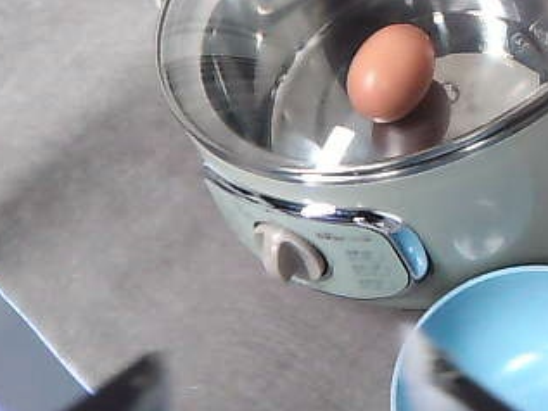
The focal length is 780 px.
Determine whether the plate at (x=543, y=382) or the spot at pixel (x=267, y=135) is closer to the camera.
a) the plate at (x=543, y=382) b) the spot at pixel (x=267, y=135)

a)

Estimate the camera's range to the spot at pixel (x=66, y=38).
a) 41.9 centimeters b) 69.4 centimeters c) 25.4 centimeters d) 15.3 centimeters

b)

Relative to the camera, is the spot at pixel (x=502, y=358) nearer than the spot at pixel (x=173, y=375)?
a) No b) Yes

b)

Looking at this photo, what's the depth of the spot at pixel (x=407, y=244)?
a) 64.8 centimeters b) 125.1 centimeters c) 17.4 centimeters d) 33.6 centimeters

d)

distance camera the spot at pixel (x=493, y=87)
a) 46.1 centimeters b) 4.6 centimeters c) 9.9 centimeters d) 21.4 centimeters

a)

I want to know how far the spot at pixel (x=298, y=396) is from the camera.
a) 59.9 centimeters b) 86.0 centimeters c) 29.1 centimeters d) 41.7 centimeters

d)

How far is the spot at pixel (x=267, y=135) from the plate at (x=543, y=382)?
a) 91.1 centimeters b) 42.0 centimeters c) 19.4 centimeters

c)

